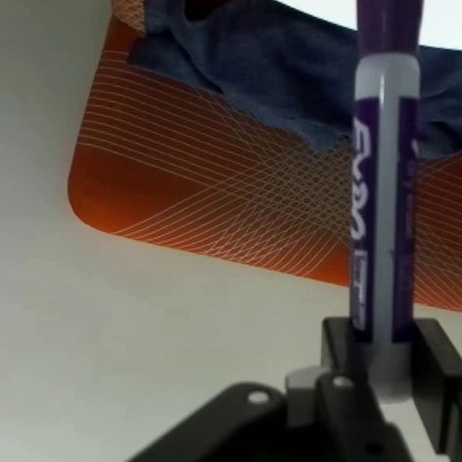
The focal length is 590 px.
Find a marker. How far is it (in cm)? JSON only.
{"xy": [385, 209], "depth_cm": 16.2}
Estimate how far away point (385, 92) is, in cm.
16.1
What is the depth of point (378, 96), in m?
0.162
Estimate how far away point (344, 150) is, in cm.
108.3
